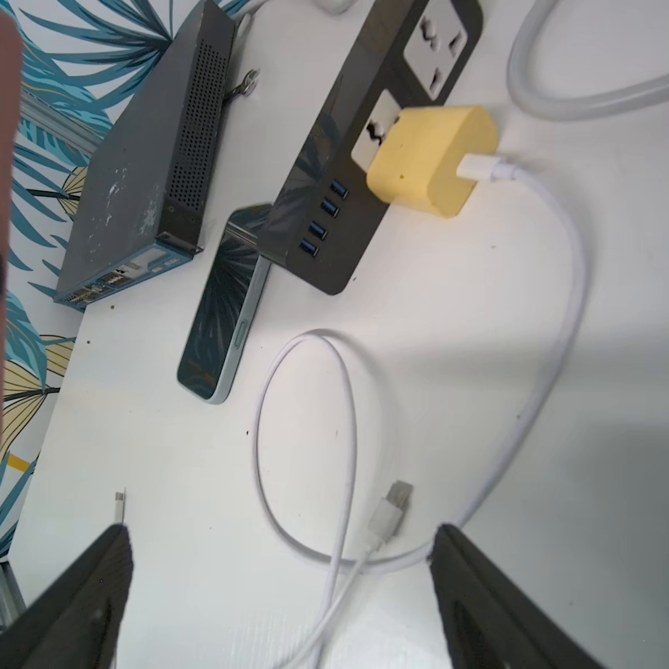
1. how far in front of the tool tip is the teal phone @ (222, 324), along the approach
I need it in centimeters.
Roughly 19.5 centimeters
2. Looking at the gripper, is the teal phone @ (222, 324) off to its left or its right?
Left
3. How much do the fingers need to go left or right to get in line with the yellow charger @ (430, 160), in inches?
2.5 inches right
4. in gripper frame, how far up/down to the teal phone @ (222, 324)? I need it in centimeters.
3.7 centimeters down
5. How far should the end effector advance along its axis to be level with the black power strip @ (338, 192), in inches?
Roughly 5.4 inches
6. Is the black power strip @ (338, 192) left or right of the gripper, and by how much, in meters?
0.028 meters right
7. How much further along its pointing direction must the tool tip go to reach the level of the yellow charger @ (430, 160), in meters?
Roughly 0.114 meters
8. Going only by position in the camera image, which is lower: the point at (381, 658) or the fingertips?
The point at (381, 658)
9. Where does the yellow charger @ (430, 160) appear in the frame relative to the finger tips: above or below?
Above
